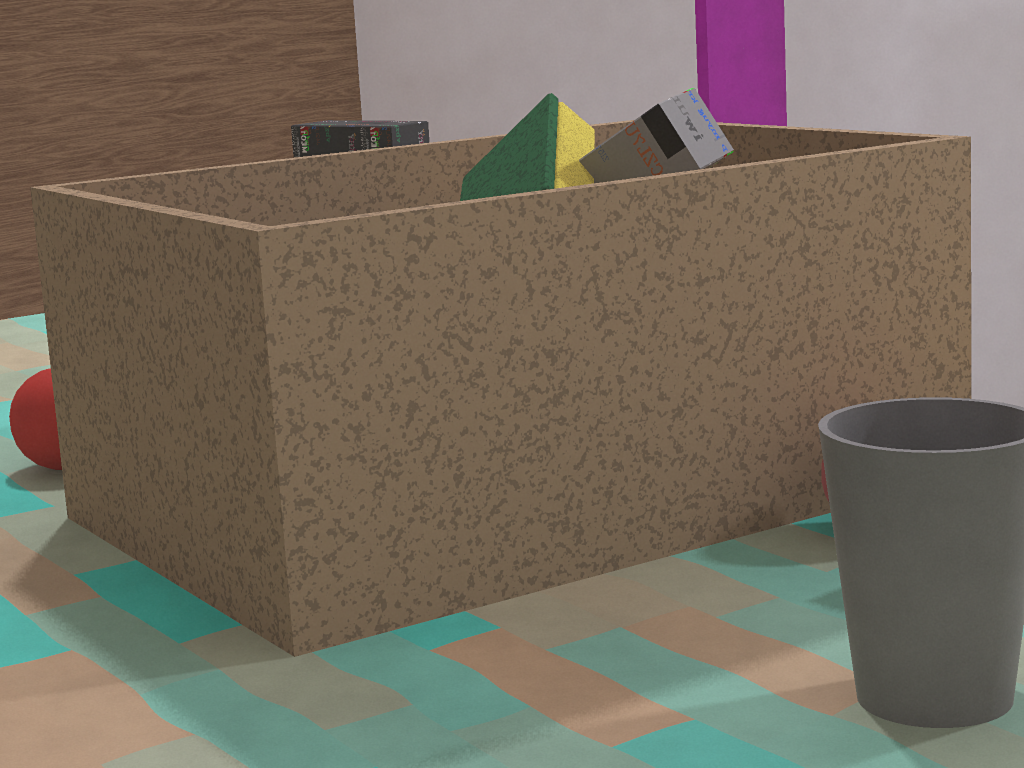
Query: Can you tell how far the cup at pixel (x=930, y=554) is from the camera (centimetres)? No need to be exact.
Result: 61 cm
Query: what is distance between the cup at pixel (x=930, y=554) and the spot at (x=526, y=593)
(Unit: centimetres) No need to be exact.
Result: 23 cm
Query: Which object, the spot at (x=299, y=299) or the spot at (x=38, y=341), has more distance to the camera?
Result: the spot at (x=38, y=341)
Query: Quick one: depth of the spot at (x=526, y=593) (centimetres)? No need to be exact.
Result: 79 cm
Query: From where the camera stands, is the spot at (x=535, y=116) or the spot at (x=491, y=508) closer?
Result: the spot at (x=491, y=508)
